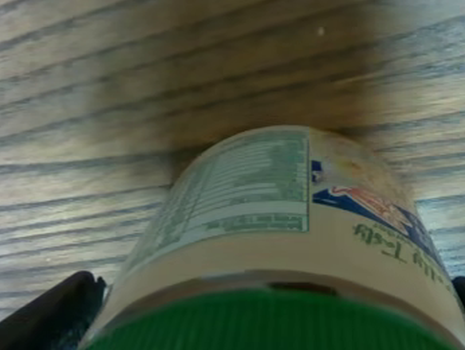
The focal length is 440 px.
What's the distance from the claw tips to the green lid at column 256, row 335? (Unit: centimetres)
4.1 centimetres
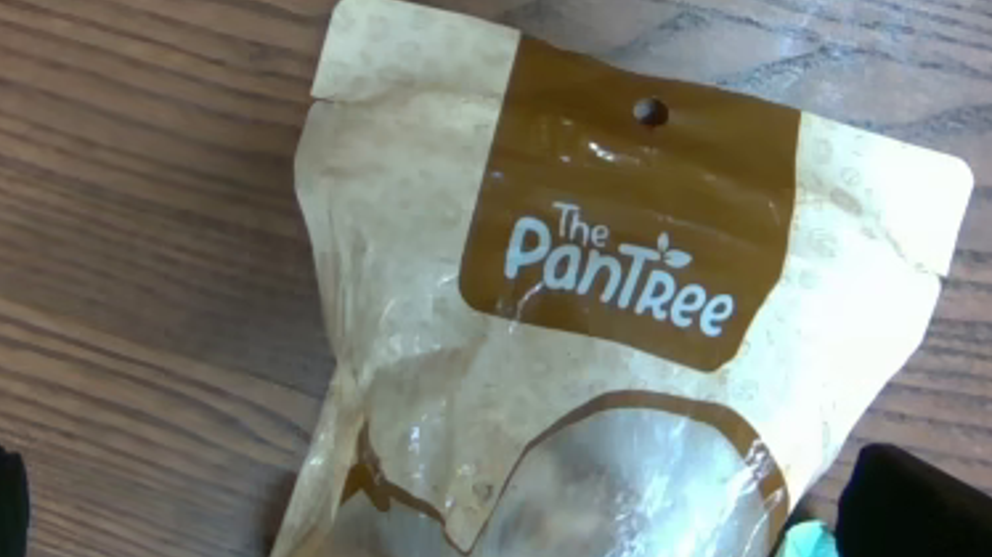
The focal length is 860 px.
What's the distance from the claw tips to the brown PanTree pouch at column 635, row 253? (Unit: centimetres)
10.0 centimetres
